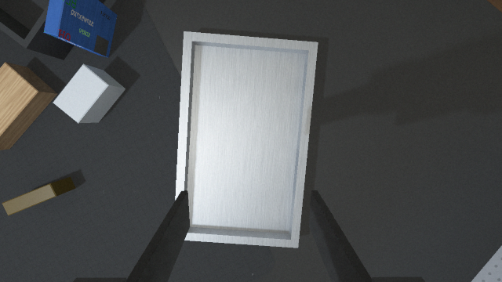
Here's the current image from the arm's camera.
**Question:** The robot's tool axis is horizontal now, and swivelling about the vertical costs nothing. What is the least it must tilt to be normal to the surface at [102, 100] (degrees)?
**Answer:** 0

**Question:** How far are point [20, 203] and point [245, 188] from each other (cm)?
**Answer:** 23

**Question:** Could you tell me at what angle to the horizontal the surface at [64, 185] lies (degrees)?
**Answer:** 90

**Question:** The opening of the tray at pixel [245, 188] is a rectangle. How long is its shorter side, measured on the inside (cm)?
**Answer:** 12

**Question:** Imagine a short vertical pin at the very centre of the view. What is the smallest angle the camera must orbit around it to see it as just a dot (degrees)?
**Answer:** 5

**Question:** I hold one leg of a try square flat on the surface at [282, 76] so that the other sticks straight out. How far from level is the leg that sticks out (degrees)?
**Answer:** 90

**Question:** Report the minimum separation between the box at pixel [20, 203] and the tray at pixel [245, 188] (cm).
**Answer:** 12

